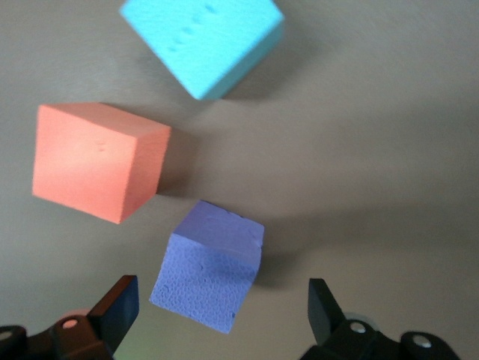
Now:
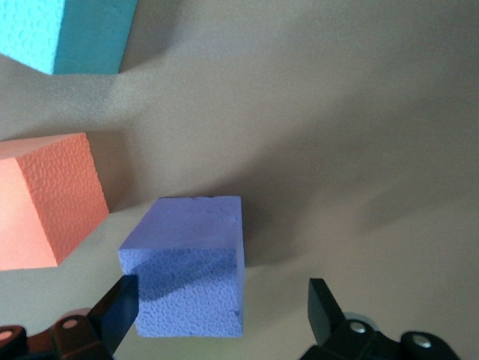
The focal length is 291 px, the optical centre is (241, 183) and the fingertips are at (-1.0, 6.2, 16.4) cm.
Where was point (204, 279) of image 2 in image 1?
[223, 280]
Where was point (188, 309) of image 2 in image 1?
[199, 297]
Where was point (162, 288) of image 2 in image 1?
[188, 273]
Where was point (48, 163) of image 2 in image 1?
[146, 146]
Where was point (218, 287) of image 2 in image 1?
[230, 290]
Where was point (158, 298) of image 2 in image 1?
[181, 280]
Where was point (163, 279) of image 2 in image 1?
[193, 267]
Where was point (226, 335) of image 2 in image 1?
[216, 328]
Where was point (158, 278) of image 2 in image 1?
[189, 265]
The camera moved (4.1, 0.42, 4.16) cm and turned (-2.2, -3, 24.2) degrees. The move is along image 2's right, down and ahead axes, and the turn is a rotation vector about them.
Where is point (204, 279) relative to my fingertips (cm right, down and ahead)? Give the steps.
Same point in image 1: (223, 280)
Lens distortion: small
Corrected for the turn = (223, 280) rotated by (2.2, 3, -24.2) degrees = (277, 264)
Disparity in x = 277 − 204 = 73 px
Pixels from centre = 277 − 241 = 36 px
Depth = (focal length × move right − pixels from centre × move ahead) ÷ disparity = (291 × 4.1 − 36 × 4.16) ÷ 73 = (1193.1 − 149.76) ÷ 73 = 1043.34 ÷ 73 = 14.3 cm
Right of the camera = (x − centre x) × depth ÷ focal length = (204 − 241) × 14.3 ÷ 291 = -1.8 cm
Down from the camera = (y − centre y) × depth ÷ focal length = (279 − 183) × 14.3 ÷ 291 = 4.7 cm
From the fingertips = (right, down, depth) − fingertips = (-1.8, 4.7, 14.3) − (-1.0, 6.2, 16.4) = (-0.8, -1.5, -2.1) cm
Between the fingers? maybe
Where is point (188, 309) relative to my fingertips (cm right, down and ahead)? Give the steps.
Same point in image 1: (199, 297)
Lens distortion: small
Corrected for the turn = (199, 297) rotated by (2.2, 3, -24.2) degrees = (262, 288)
Disparity in x = 262 − 188 = 74 px
Pixels from centre = 262 − 241 = 21 px
Depth = (focal length × move right − pixels from centre × move ahead) ÷ disparity = (291 × 4.1 − 21 × 4.16) ÷ 74 = (1193.1 − 87.36) ÷ 74 = 1105.74 ÷ 74 = 14.9 cm
Right of the camera = (x − centre x) × depth ÷ focal length = (188 − 241) × 14.9 ÷ 291 = -2.7 cm
Down from the camera = (y − centre y) × depth ÷ focal length = (309 − 183) × 14.9 ÷ 291 = 6.5 cm
From the fingertips = (right, down, depth) − fingertips = (-2.7, 6.5, 14.9) − (-1.0, 6.2, 16.4) = (-1.7, 0.3, -1.5) cm
Between the fingers? yes
